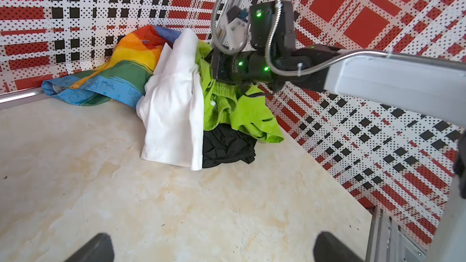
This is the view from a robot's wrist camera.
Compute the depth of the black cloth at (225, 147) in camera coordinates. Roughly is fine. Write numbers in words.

five hundred eight millimetres

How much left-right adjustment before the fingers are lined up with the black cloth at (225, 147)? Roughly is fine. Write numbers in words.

thirty-seven millimetres right

